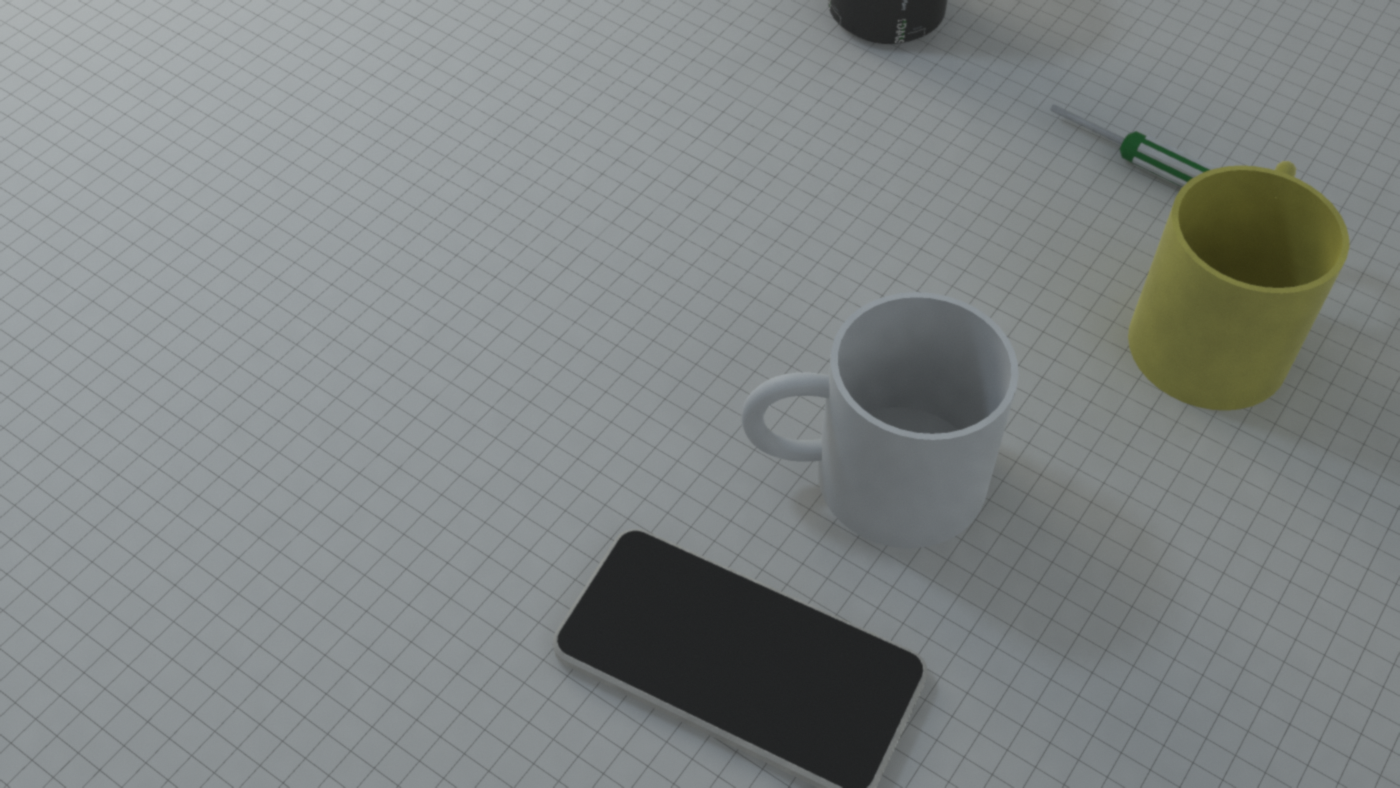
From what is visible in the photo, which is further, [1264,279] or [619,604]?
[1264,279]

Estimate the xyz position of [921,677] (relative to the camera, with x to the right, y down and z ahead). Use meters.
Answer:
(0.093, 0.119, 0.641)

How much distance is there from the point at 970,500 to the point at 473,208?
0.32 m

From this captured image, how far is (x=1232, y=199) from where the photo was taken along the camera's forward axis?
72.6 centimetres

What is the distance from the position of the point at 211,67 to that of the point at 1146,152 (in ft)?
1.74

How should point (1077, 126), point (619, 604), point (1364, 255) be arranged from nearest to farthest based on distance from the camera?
point (619, 604), point (1364, 255), point (1077, 126)

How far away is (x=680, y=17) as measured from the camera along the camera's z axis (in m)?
0.91

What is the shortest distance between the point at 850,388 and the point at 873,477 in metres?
0.06

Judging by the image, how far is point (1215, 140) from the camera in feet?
2.78

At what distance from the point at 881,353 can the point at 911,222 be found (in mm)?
139

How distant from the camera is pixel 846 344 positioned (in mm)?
664

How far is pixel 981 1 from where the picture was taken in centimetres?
91.7

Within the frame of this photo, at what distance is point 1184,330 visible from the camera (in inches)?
27.77

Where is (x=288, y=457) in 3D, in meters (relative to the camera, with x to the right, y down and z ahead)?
(-0.193, 0.030, 0.716)

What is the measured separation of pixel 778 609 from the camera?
659 mm

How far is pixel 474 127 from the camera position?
0.85 m

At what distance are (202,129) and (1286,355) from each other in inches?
22.92

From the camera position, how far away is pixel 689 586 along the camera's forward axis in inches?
26.23

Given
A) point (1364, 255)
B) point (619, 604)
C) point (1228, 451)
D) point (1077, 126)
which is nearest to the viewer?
point (619, 604)

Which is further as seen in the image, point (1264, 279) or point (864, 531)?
point (1264, 279)

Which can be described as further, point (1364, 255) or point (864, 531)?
point (1364, 255)

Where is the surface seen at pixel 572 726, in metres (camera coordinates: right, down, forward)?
(-0.053, 0.139, 0.635)

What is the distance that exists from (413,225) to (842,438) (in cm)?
28.4
